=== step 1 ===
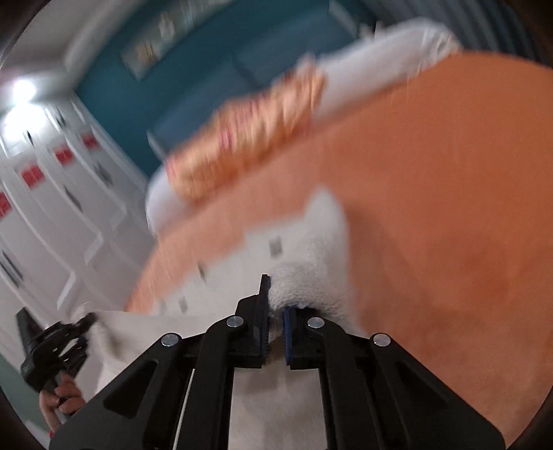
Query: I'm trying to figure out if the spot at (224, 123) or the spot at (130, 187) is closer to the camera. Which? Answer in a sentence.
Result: Depth-wise, of the spot at (224, 123) and the spot at (130, 187), the nearer is the spot at (224, 123).
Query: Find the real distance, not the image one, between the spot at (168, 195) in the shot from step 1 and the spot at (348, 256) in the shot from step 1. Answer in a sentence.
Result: The spot at (168, 195) in the shot from step 1 and the spot at (348, 256) in the shot from step 1 are 0.866 m apart.
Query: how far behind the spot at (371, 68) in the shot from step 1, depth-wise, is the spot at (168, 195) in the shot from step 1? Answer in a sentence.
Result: Along the viewing axis, the spot at (168, 195) in the shot from step 1 lies beyond the spot at (371, 68) in the shot from step 1 by 0.352 m.
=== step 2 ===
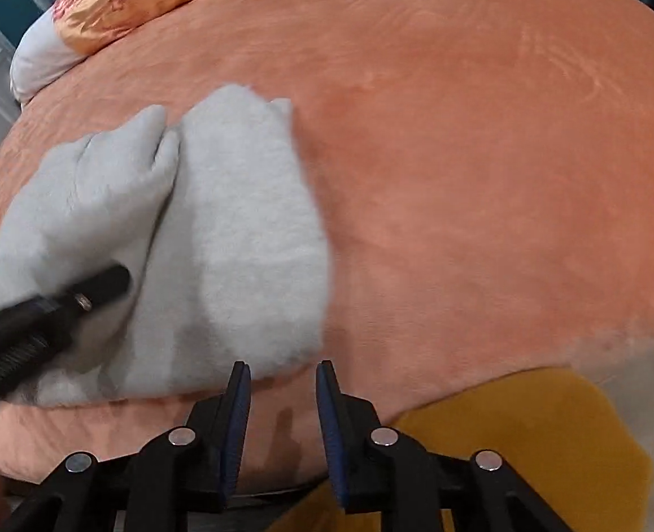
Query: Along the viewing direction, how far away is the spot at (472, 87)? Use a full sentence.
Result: The distance from the camera to the spot at (472, 87) comes out to 0.240 m.
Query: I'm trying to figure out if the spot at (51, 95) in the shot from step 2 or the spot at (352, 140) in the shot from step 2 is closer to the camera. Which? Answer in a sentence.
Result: Of the spot at (51, 95) in the shot from step 2 and the spot at (352, 140) in the shot from step 2, the shallower in depth is the spot at (352, 140) in the shot from step 2.
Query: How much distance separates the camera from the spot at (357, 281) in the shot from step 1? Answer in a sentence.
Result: The scene depth at the spot at (357, 281) in the shot from step 1 is 0.196 m.
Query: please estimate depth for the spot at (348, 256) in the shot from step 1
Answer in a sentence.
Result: The spot at (348, 256) in the shot from step 1 lies at roughly 0.226 m from the camera.
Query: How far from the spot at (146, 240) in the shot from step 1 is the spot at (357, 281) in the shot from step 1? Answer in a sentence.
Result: The real-world distance between the spot at (357, 281) in the shot from step 1 and the spot at (146, 240) in the shot from step 1 is approximately 1.785 m.
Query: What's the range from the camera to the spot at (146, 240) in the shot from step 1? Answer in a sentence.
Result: The distance from the camera to the spot at (146, 240) in the shot from step 1 comes out to 1.548 m.
